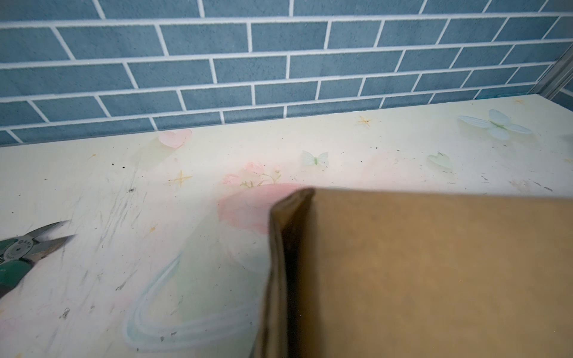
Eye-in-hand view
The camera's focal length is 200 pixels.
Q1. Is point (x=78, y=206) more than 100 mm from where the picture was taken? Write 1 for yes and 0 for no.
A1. 1

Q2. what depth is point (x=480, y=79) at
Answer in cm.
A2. Looks like 45.1 cm.

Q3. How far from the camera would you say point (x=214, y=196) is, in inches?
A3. Somewhere near 10.3 in.

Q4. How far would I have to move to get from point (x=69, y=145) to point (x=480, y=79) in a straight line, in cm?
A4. That's roughly 81.2 cm.

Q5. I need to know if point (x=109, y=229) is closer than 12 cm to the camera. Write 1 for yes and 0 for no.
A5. 0

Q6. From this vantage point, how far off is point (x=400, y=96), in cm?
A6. Close to 44.1 cm.

